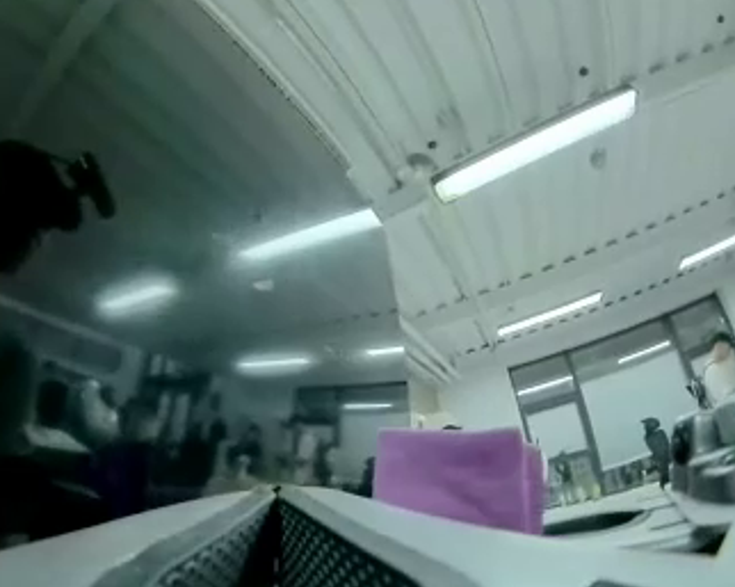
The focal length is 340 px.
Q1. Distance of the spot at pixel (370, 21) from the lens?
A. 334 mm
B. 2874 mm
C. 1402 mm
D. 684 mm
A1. C

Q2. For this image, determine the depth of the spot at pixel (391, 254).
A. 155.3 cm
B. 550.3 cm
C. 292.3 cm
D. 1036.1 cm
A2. C

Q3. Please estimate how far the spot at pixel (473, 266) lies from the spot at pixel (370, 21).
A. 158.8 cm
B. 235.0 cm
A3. B

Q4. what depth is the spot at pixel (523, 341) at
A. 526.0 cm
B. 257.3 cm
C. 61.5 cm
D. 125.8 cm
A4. A

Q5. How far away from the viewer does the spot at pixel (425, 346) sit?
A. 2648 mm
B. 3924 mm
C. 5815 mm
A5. B

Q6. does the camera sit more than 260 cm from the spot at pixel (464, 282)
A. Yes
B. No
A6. A

